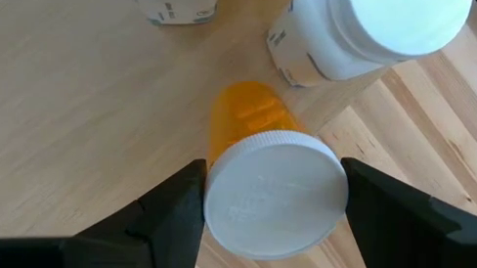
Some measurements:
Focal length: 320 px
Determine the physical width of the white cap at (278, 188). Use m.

0.042 m

